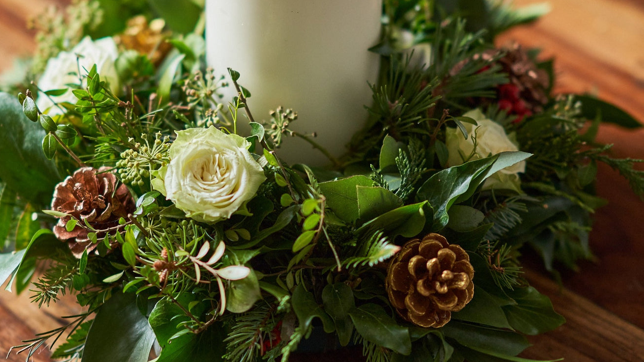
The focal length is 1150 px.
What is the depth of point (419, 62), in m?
0.539
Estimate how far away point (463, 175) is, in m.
0.463
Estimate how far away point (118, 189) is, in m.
0.485
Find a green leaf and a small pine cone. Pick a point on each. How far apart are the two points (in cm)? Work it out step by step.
Green leaf: pixel (112, 356), depth ≈ 47.7 cm
Small pine cone: pixel (430, 281), depth ≈ 45.4 cm
Gap across the image ≈ 13.3 cm
Depth gap = 47.7 - 45.4 = 2.3 cm
Distance = √(gap across the image² + depth gap²) = √(13.3² + 2.3²) = 13.5 cm
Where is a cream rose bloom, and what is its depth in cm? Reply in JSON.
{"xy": [209, 174], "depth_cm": 44.7}
